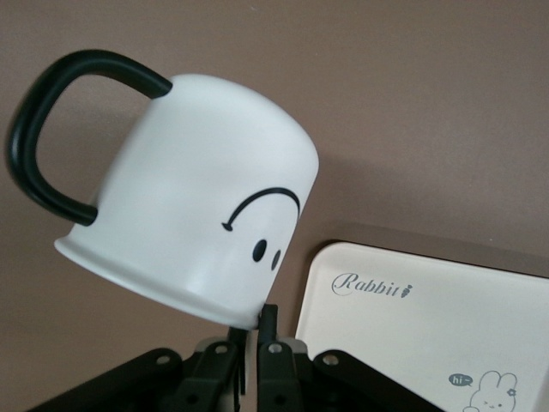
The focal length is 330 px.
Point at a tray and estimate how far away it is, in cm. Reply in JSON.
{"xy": [429, 326], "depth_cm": 36.9}
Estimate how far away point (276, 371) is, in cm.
10.2
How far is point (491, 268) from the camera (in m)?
0.36
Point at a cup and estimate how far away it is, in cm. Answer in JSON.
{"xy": [193, 210], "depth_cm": 11.2}
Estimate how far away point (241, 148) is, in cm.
11.6
